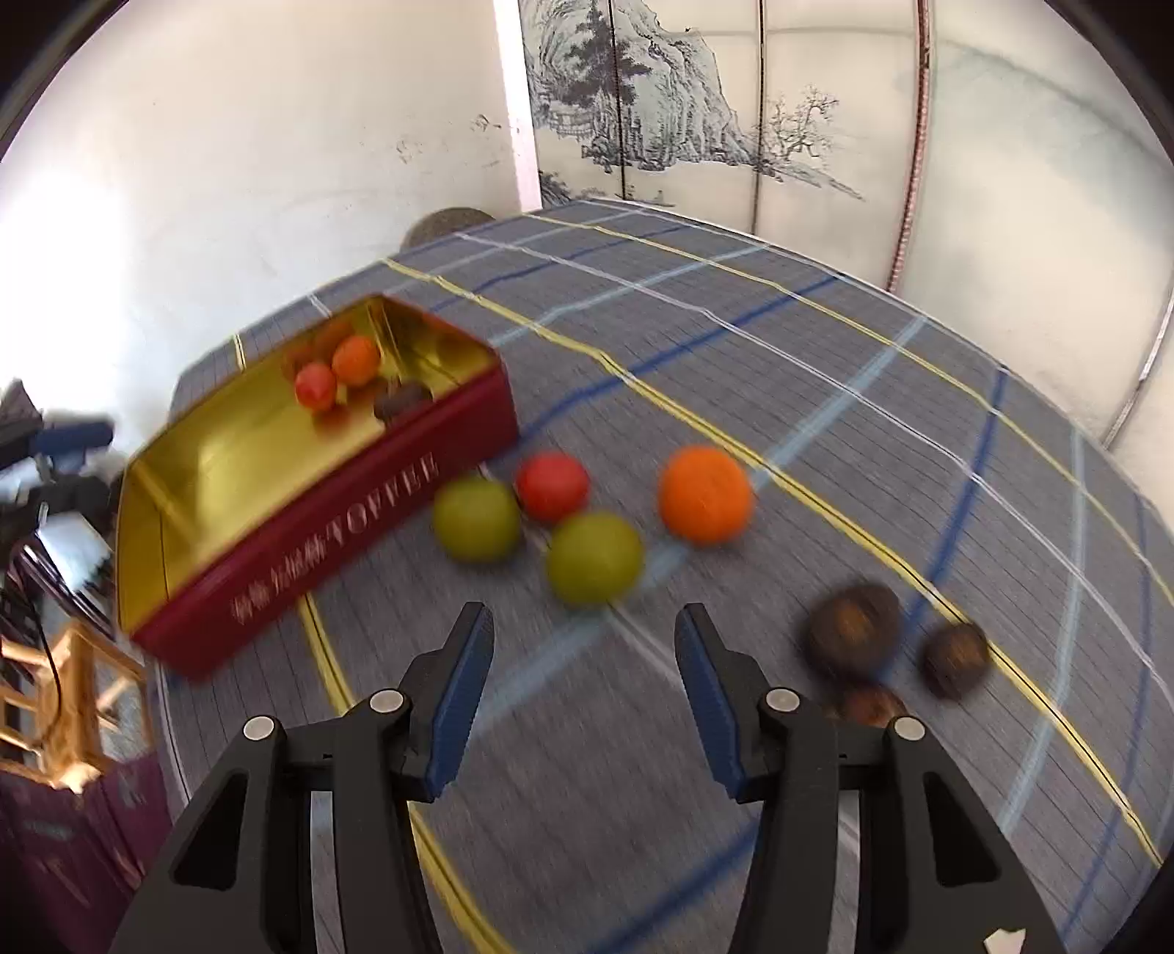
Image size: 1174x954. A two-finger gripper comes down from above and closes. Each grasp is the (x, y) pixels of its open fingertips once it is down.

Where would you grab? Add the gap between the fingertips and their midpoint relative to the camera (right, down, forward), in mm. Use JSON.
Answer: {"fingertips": [[521, 583], [671, 571]], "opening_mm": 58, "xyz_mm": [5, 30, 172]}

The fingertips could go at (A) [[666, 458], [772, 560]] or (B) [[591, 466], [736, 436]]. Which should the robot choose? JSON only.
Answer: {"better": "A", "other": "misses"}

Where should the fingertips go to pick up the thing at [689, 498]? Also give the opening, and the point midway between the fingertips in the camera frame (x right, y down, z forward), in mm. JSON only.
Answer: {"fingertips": [[635, 509], [764, 520]], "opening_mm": 57, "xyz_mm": [50, 6, 189]}

